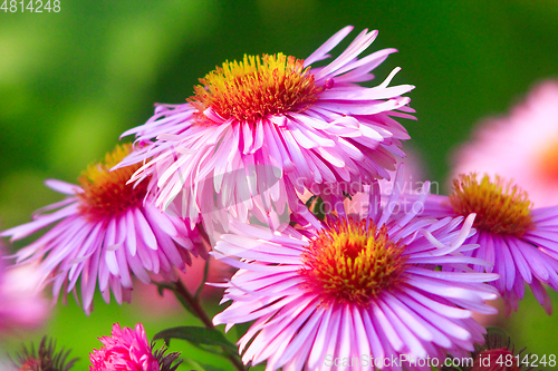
Operator: how far is the yellow flower center near (256, 88) from the green leaf near (196, 337) in real life
(in cm)
Robot: Approximately 3.7cm
Operator: Estimate the camera's range to the green leaf near (196, 337). (in cm)
Robot: Approximately 9.6cm
Operator: how far the blurred pink flower near (124, 351) from the point at (402, 284)
(in cm)
Robot: Approximately 3.7cm
Operator: What is the true 3D distance from the point at (390, 236) to the point at (345, 246) in cm?
Robot: Approximately 0.8cm
Operator: Judge whether the yellow flower center near (256, 88) lies more than 7cm away from the camera.
Robot: Yes
Operator: What's the distance to the blurred pink flower near (124, 351) from the camera position in cm?
Robot: Approximately 8.7cm
Operator: What's the depth of the point at (390, 236) in this frame in cm?
Robot: Approximately 9.3cm
